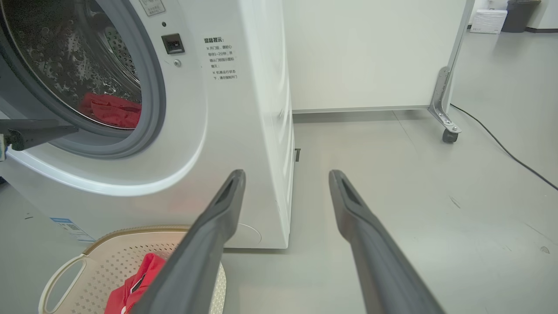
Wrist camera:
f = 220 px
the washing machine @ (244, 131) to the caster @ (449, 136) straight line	74.2cm
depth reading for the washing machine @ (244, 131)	27.1cm
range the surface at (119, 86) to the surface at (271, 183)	51.3cm
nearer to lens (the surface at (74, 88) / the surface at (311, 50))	the surface at (74, 88)
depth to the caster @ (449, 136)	69.2cm
